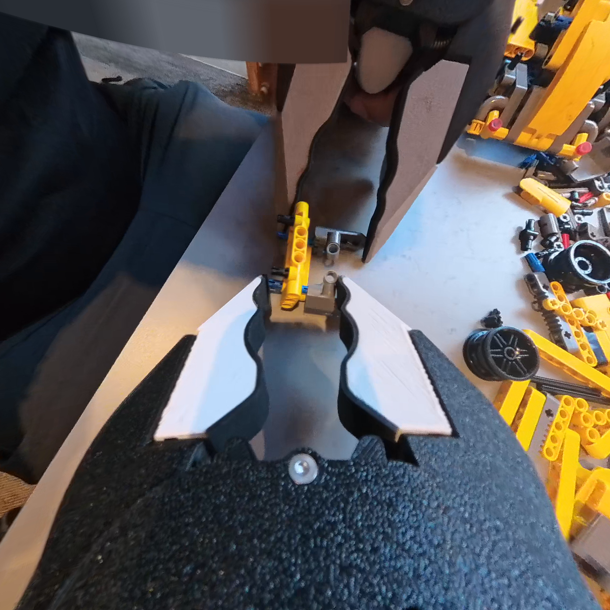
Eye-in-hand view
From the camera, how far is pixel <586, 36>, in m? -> 0.149 meters
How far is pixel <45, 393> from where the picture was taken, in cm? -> 22.5 centimeters
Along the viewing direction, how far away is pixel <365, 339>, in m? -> 0.091 meters
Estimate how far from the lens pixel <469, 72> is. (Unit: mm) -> 118 millimeters
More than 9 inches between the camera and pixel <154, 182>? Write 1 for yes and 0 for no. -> 1
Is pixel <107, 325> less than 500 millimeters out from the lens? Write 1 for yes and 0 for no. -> 1
